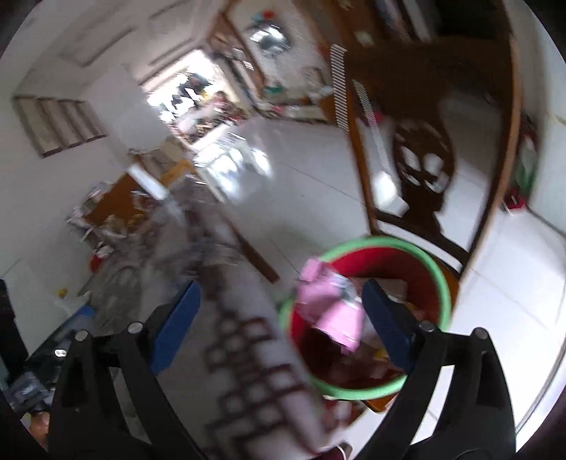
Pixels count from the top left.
### depth from camera for the chair seen at (x=424, y=170)
I need it in m. Return JSON.
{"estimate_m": 0.38}

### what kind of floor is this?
it's a shiny white floor that looks tiled.

### The surface at (x=225, y=300) and the red bin seen at (x=371, y=262): which one is nearer to the camera? Return JSON.
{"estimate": "surface at (x=225, y=300)"}

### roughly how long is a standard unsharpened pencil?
about 19 cm

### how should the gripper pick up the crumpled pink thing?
pinch it gently by a raised fold and lift it straight up.

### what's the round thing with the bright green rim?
a bin with a red inside

### Measure the chair seen at (x=424, y=170) to the pink wrapper seen at (x=332, y=308), straight line. I need it in m. Return JSON.
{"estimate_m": 0.35}

### What is the distance between the camera and the pink wrapper seen at (x=332, y=308), in m? Return JSON.
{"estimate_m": 0.25}

